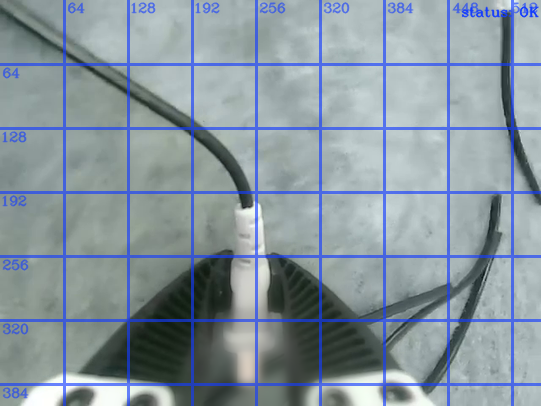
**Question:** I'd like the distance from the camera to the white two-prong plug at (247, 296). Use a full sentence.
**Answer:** From the lens, the white two-prong plug at (247, 296) is about 11.2 cm away.

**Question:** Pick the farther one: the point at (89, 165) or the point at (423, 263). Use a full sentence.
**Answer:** Checking the point at (89, 165) against the point at (423, 263), the farther from the camera turns out to be the point at (423, 263).

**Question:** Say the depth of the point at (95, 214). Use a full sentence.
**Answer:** The camera is separated from the point at (95, 214) by 10.2 cm.

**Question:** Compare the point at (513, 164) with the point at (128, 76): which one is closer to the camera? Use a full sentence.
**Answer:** Of the point at (128, 76) and the point at (513, 164), the one nearer the lens is the point at (128, 76).

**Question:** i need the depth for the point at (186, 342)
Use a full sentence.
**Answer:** The distance from the camera to the point at (186, 342) is 8.8 cm.

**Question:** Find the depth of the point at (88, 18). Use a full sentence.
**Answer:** As far as I can tell, the point at (88, 18) is 9.9 cm from the camera.

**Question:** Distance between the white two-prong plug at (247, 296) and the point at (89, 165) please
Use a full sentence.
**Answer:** Taking depth into account, the white two-prong plug at (247, 296) and the point at (89, 165) are 5.6 cm apart.

